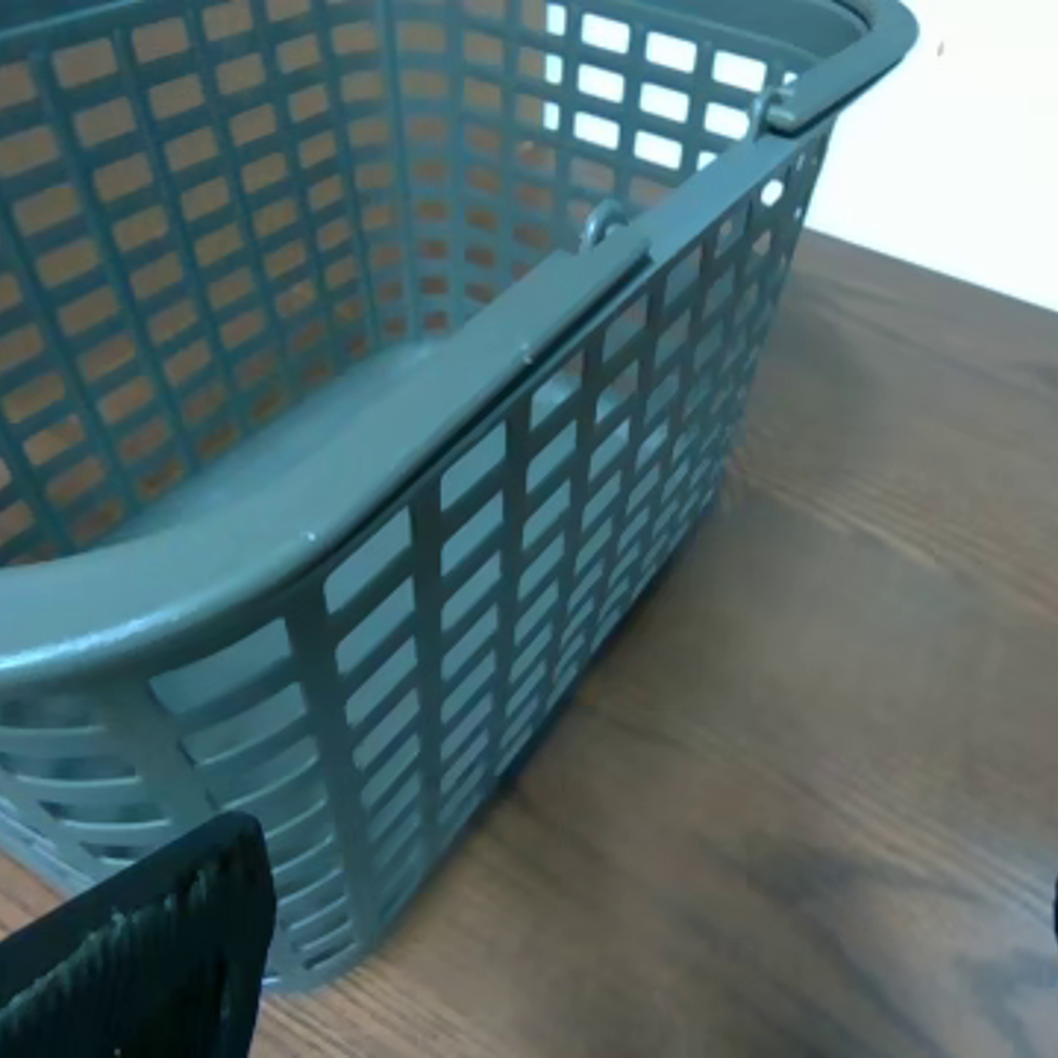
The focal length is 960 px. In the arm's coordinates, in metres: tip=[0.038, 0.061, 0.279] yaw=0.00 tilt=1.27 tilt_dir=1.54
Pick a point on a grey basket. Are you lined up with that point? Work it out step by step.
Grey basket: pixel (133, 230)
Where the gripper would land, going straight down: below the picture
Gap right in the picture ≈ -0.217 m
Gap up in the picture ≈ 0.339 m
Picture right, in the arm's axes = (cos(yaw), sin(yaw)) = (cos(0.00), sin(0.00)) = (1.000, 0.000)
Picture up, in the arm's axes = (-sin(yaw), cos(yaw)) = (0.000, 1.000)
Move = gap right × picture right + gap up × picture up = -0.217 × (1.000, 0.000) + 0.339 × (0.000, 1.000) = (-0.217, 0.339) m
Goal = tip + move = (0.038, 0.061) + (-0.217, 0.339) = (-0.179, 0.400) m
Distance to move = √((-0.217)² + 0.339²) = 0.403 m
Lined up (within 0.02 m)? 0.403 ≥ 0.02, so no
